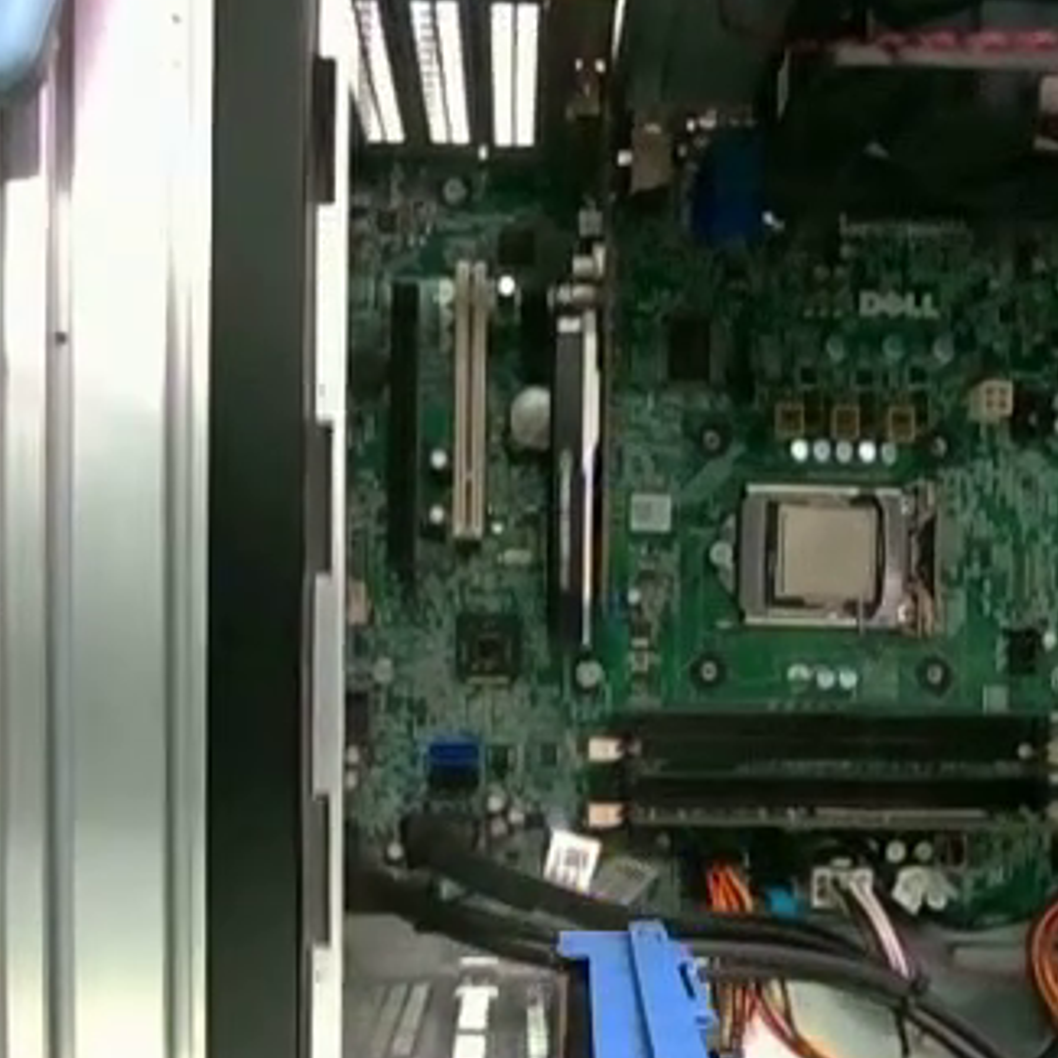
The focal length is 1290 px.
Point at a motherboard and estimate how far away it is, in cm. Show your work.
Location: (717, 515)
Opposite edges: (672, 867), (739, 236)
Apparent span = sqrt((739 - 672)^2 + (867 - 236)^2) = 635 px
Actual span: about 20.5 cm
Depth = focal length * actual span / apparent span = 1290 * 20.5 / 635 = 41.6 cm
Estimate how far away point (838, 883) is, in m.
0.40
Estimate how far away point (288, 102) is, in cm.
25.6
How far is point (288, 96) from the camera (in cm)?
25.6
